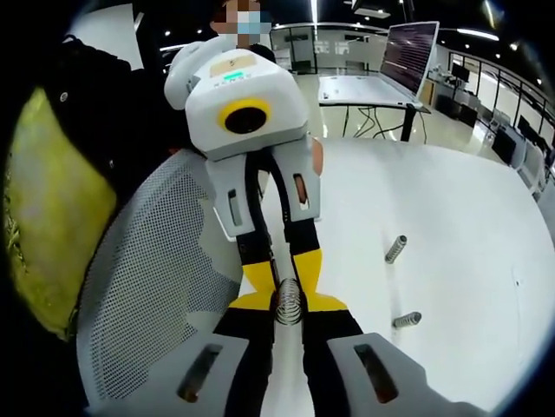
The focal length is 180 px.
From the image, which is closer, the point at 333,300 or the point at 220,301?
the point at 333,300

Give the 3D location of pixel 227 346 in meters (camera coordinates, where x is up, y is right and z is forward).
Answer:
(-0.048, -0.021, 0.051)

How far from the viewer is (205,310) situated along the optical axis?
228mm

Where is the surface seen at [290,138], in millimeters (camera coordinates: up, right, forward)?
(52, 4, 123)

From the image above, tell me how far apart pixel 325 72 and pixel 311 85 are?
972 mm

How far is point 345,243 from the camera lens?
0.271 meters

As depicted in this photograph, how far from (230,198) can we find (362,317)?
8.32 inches

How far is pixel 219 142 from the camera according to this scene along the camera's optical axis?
10.3 centimetres

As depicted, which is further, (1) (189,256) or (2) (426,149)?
(2) (426,149)

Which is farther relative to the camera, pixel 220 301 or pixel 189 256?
pixel 220 301

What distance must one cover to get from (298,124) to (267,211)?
242mm

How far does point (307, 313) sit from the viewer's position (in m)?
0.083

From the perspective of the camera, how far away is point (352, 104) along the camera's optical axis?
0.350 m

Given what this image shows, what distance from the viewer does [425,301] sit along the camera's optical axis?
0.601ft

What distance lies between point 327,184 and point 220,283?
27.0cm

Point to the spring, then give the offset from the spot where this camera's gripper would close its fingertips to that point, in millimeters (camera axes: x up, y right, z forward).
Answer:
(290, 305), offset (4, -1, -21)

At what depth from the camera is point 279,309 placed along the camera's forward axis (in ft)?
0.330

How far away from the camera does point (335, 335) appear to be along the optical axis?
62mm
